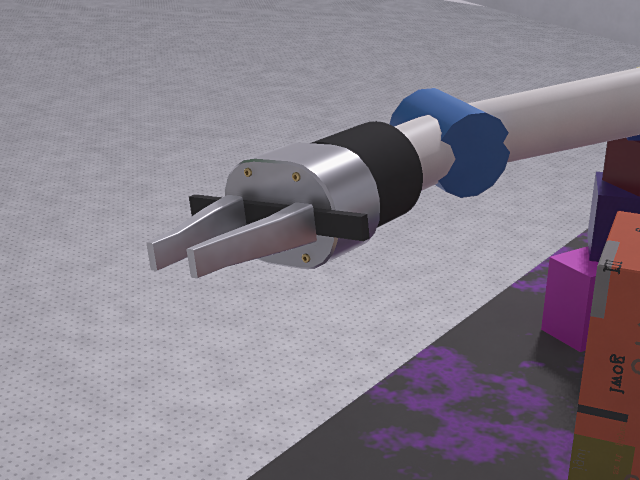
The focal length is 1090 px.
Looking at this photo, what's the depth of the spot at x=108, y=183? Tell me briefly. It's roughly 3.11m from the lens.
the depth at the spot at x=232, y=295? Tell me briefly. The spot at x=232, y=295 sits about 2.47m away.
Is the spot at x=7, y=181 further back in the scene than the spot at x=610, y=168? yes
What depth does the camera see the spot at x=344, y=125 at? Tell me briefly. The spot at x=344, y=125 sits about 3.69m away.
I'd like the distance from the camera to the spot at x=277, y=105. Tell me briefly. It's roughly 3.89m from the lens.
